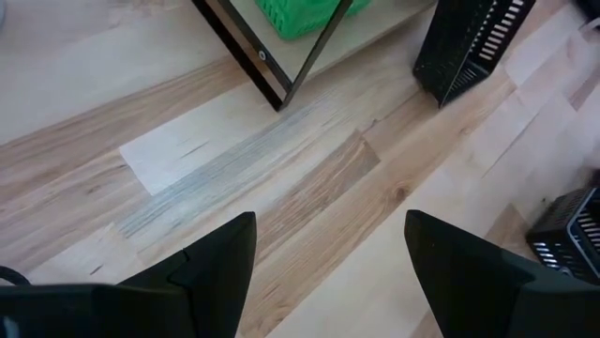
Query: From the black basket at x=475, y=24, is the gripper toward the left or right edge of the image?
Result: left
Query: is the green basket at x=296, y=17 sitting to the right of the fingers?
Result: no
